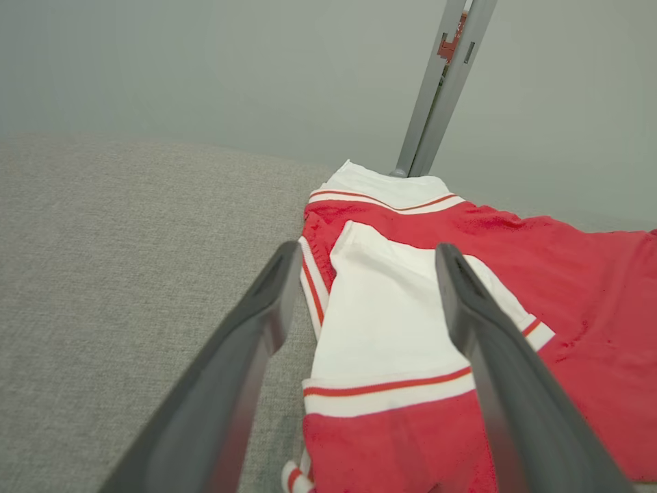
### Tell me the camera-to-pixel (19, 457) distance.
Approx. 13.7 cm.

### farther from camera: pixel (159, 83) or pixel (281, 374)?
Pixel (159, 83).

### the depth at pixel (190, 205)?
Approx. 27.0 cm.

